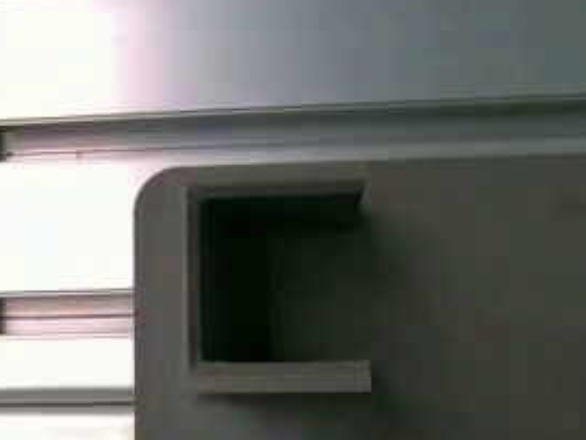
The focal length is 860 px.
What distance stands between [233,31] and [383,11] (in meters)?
0.032

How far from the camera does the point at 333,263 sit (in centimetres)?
18.1

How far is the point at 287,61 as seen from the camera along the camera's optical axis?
187mm

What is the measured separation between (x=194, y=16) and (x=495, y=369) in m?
0.099

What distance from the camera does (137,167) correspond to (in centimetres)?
18.7

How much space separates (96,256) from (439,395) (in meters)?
0.078

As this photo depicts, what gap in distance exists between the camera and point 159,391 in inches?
6.80

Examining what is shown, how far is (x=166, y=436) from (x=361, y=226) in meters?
0.059

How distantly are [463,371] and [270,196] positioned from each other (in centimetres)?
5.8

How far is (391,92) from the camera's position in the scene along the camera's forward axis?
0.613ft

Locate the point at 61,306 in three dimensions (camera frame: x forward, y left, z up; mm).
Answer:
(183, 50, -19)

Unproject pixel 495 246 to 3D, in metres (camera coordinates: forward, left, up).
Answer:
(0.183, -0.042, -0.006)

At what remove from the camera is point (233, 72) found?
187mm

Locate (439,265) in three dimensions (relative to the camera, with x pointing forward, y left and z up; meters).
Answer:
(0.182, -0.030, -0.010)

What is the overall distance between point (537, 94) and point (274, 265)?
6.7 centimetres

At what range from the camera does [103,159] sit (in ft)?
0.617

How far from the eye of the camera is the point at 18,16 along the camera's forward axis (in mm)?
188

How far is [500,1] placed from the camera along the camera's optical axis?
191mm
